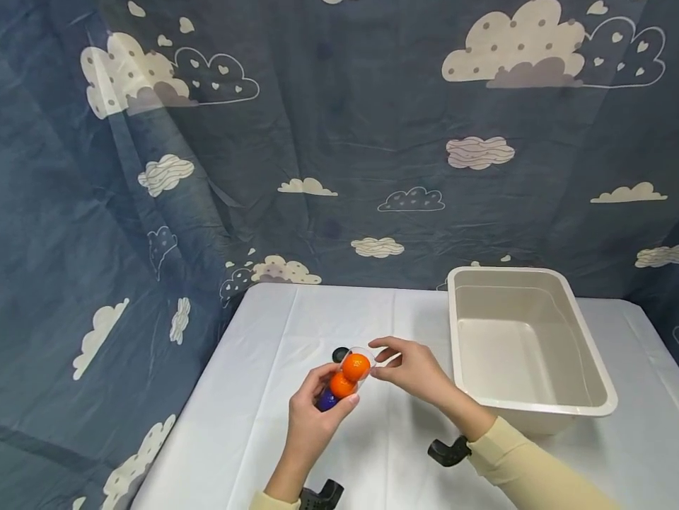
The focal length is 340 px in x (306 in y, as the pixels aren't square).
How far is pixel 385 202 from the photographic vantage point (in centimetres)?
70.9

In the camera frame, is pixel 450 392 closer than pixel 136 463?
Yes

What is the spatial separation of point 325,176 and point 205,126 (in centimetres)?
23.8

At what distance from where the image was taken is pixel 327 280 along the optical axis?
92.8cm

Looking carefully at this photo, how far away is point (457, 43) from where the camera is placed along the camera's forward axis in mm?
489

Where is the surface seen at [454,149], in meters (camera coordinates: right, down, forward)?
(0.210, -0.214, 0.611)

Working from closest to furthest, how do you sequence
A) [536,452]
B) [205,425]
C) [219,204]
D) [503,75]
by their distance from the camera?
[536,452] → [503,75] → [205,425] → [219,204]

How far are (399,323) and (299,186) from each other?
0.424m

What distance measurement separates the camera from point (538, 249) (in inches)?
28.36

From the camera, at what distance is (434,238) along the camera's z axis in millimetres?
766

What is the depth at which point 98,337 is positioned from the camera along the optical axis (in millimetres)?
473

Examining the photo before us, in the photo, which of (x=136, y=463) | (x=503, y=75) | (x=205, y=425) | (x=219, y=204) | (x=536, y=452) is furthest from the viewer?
(x=219, y=204)

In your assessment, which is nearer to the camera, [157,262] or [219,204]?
[157,262]

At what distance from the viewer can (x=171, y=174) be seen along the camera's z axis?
67.7 centimetres

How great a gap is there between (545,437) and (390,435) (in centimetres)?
27.6

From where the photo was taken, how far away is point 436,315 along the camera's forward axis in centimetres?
81.8

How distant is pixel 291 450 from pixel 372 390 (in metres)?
0.280

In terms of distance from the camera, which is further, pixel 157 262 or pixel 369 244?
pixel 369 244

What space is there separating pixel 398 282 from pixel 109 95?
27.79 inches

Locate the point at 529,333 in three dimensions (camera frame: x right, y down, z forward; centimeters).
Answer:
(41.8, 19.2, 73.1)

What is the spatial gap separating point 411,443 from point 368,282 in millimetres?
431

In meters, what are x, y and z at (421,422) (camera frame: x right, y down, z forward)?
(0.155, 0.349, 0.636)

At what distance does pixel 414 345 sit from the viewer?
528 mm
